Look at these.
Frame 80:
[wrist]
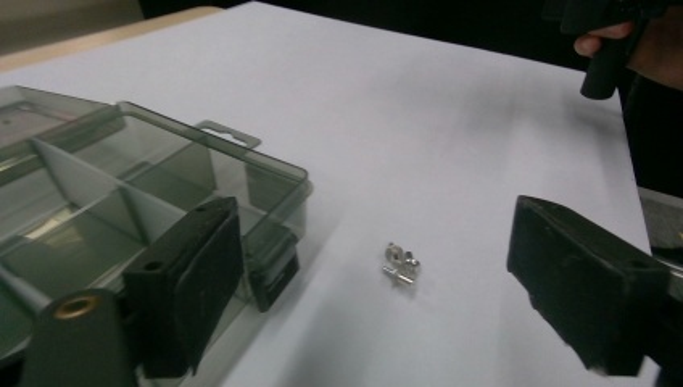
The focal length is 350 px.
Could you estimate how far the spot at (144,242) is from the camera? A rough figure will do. About 169 millimetres
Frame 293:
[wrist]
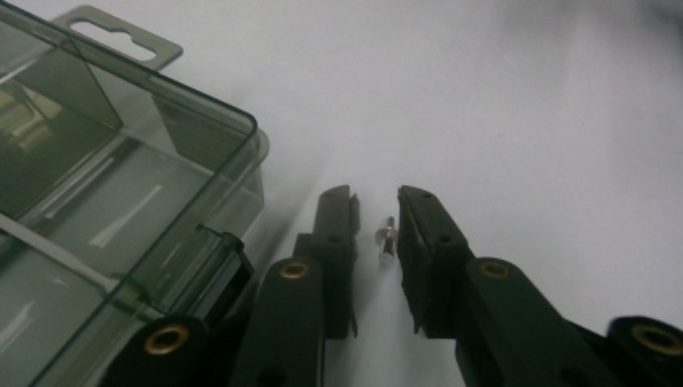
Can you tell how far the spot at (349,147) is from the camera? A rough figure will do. About 143 millimetres
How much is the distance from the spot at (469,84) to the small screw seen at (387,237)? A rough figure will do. About 99 millimetres
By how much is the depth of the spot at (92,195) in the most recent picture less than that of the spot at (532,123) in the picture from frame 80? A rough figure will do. 181 millimetres
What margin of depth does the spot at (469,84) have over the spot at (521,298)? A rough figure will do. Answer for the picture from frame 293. About 110 millimetres
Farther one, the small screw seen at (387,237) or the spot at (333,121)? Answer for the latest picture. The spot at (333,121)
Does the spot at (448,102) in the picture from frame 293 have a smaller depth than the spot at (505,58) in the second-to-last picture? Yes
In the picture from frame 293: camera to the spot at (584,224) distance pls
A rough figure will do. About 137 millimetres
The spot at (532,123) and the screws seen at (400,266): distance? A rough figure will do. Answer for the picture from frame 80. About 206 millimetres
